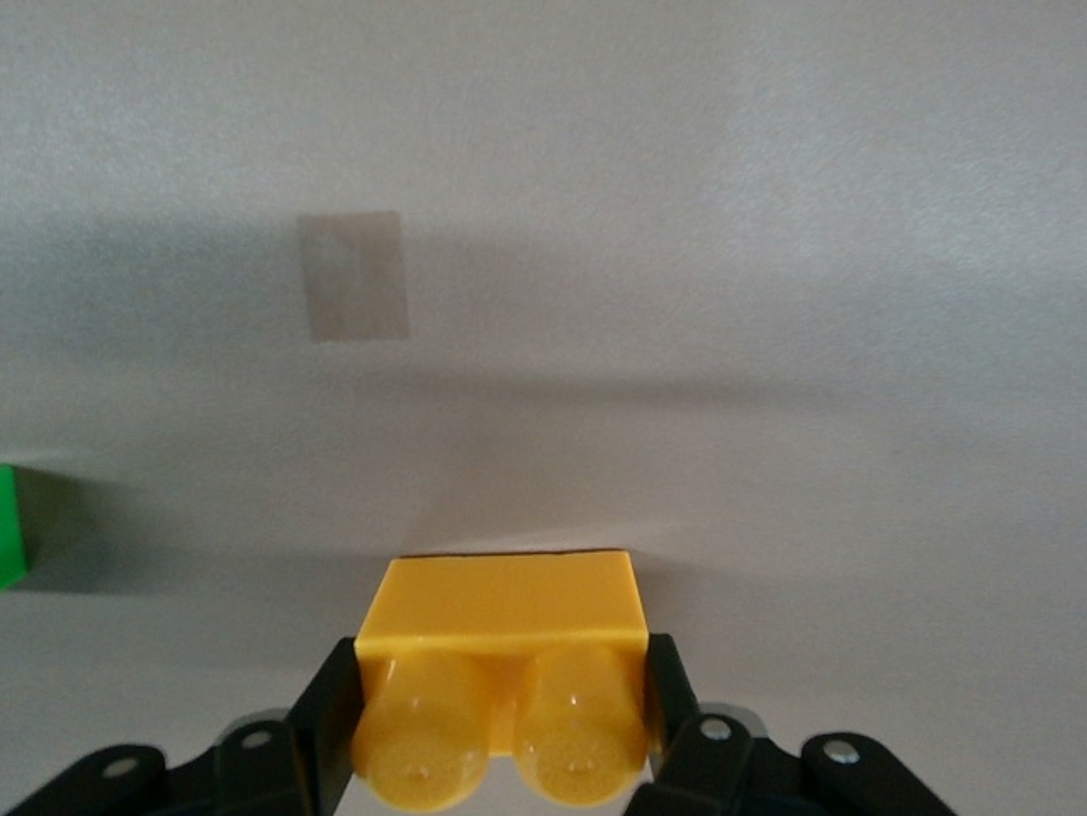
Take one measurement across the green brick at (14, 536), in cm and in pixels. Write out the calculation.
Actual size ≈ 2.9 cm
Opposite edges: (14, 468), (14, 583)
Size in the image = 583 - 468 = 115 px
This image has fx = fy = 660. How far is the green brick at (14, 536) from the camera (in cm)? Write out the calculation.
Depth = focal length * actual size / size in the image = 660 * 2.9 / 115 = 16.6 cm
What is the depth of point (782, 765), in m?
0.109
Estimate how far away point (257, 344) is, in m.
0.158
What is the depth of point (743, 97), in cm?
14.8
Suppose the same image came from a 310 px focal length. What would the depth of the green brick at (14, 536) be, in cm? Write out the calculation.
Depth = focal length * actual size / size in the image = 310 * 2.9 / 115 = 7.8 cm
